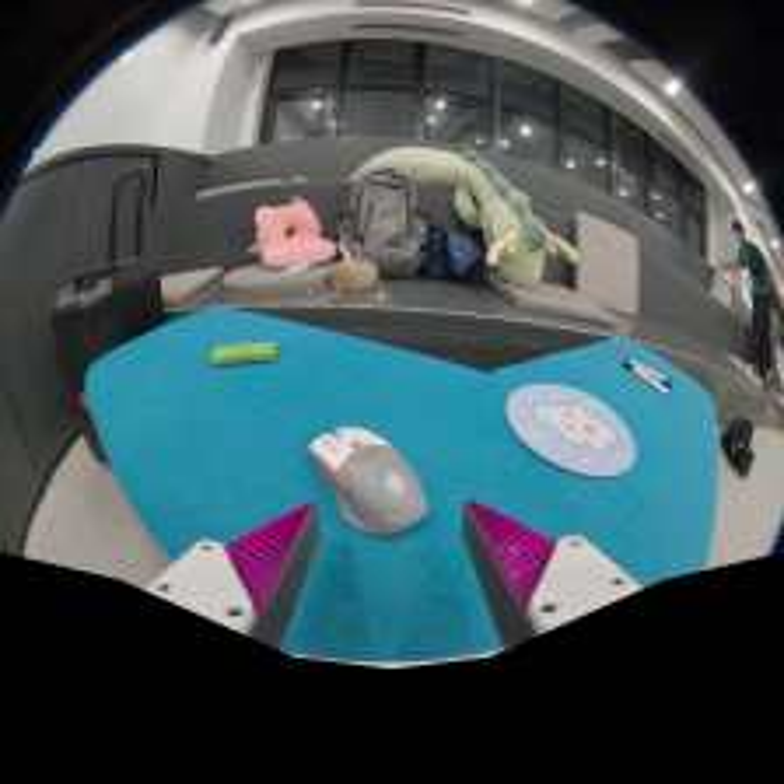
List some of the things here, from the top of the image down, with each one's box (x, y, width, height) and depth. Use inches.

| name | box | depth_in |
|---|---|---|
| green dragon plush toy | [350, 147, 228, 140] | 35.8 |
| gray backpack | [336, 168, 91, 108] | 39.5 |
| pink neck pillow | [248, 200, 88, 66] | 42.2 |
| beige cushion | [574, 214, 66, 101] | 45.1 |
| dark blue bag | [420, 228, 66, 52] | 41.5 |
| beige cushion | [224, 262, 108, 32] | 34.9 |
| beige cushion | [161, 266, 63, 38] | 31.7 |
| beige cushion | [483, 270, 133, 59] | 36.6 |
| green case | [210, 340, 70, 28] | 17.2 |
| round mouse pad | [508, 385, 129, 91] | 13.6 |
| gray computer mouse | [308, 427, 122, 109] | 8.8 |

